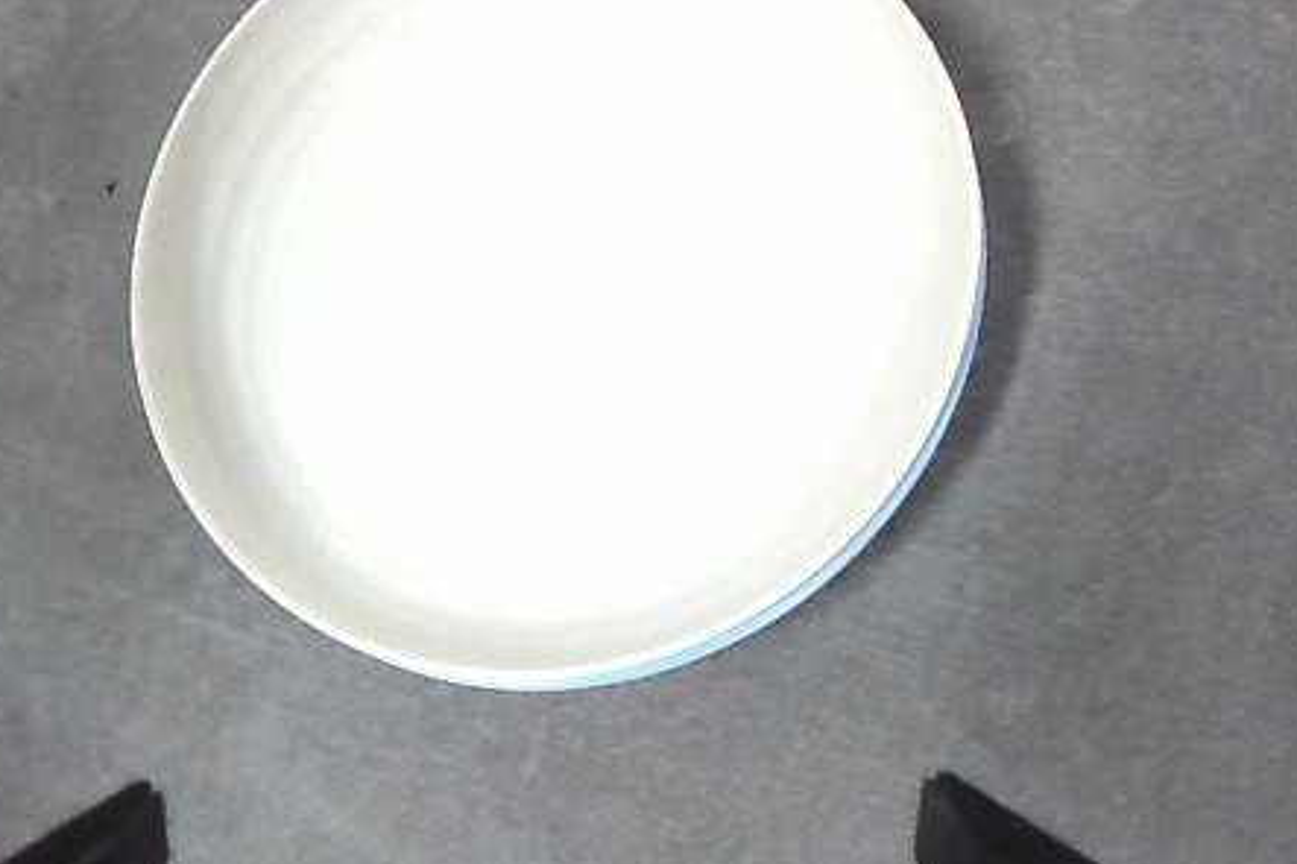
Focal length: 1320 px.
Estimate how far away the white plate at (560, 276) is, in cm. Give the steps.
True span ≈ 21.4 cm
Opposite edges: (136, 273), (982, 273)
Apparent span = 982 - 136 = 846 px
Distance from the camera = focal length * true span / apparent span = 1320 * 21.4 / 846 = 33.4 cm
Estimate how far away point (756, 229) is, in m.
0.328
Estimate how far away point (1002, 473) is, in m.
0.305
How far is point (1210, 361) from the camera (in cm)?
30.0
